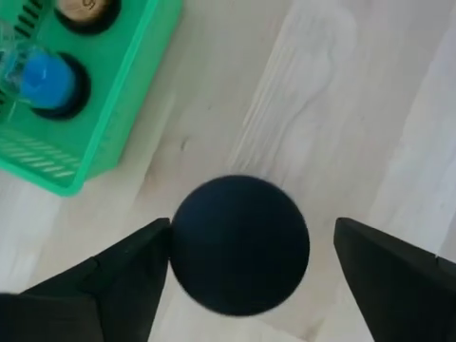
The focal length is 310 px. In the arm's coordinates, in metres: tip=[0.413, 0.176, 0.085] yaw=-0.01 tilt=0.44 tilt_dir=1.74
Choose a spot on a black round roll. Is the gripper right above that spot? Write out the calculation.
Black round roll: at (240, 240)
Going straight down, the gripper lands at: (251, 227)
Gap right in the image ≈ -0.003 m
Gap up in the image ≈ -0.004 m
Image right, in the arm's axes = (cos(yaw), sin(yaw)) = (cos(-0.01), sin(-0.01)) = (1.000, -0.010)
Image up, in the arm's axes = (-sin(yaw), cos(yaw)) = (0.010, 1.000)
Move = gap right × image right + gap up × image up = -0.003 × (1.000, -0.010) + (-0.004) × (0.010, 1.000) = (-0.003, -0.004) m
Goal = tip + move = (0.413, 0.176) + (-0.003, -0.004) = (0.410, 0.172) m
Distance to move = √((-0.003)² + (-0.004)²) = 0.005 m
Lined up (within 0.02 m)? 0.005 < 0.02, so yes
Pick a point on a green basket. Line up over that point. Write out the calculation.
Green basket: at (54, 152)
Going straight down, the gripper lands at: (251, 227)
Gap right in the image ≈ -0.125 m
Gap up in the image ≈ 0.041 m
Image right, in the arm's axes = (cos(yaw), sin(yaw)) = (cos(-0.01), sin(-0.01)) = (1.000, -0.010)
Image up, in the arm's axes = (-sin(yaw), cos(yaw)) = (0.010, 1.000)
Move = gap right × image right + gap up × image up = -0.125 × (1.000, -0.010) + 0.041 × (0.010, 1.000) = (-0.125, 0.042) m
Goal = tip + move = (0.413, 0.176) + (-0.125, 0.042) = (0.288, 0.218) m
Distance to move = √((-0.125)² + 0.042²) = 0.132 m
Already lined up (within 0.02 m)? 0.132 ≥ 0.02, so no
